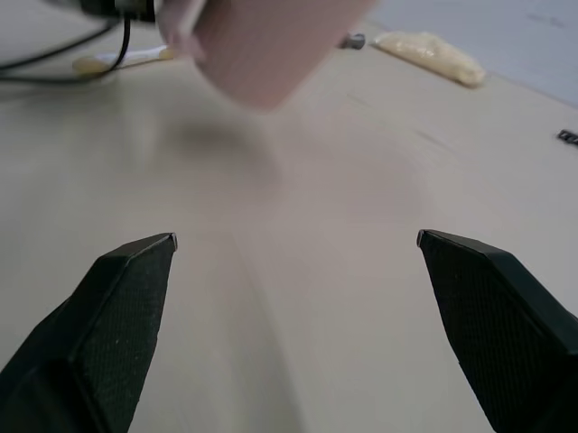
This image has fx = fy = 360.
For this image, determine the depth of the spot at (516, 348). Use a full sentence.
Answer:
In camera coordinates, the spot at (516, 348) has a depth of 2.4 inches.
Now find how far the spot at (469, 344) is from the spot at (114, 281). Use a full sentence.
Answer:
The distance from the spot at (114, 281) to the spot at (469, 344) is 2.9 inches.
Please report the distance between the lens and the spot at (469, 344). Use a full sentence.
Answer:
The depth at the spot at (469, 344) is 3.0 inches.
